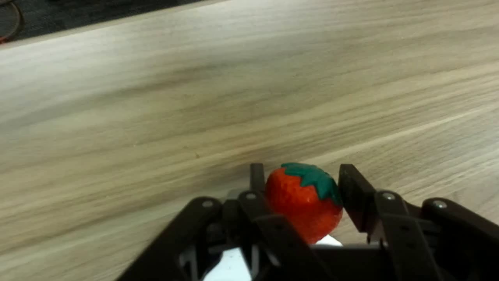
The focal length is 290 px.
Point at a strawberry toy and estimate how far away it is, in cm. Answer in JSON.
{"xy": [300, 203], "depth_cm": 14.5}
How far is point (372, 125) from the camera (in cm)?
22.7
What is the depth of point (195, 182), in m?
0.203
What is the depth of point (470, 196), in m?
0.283
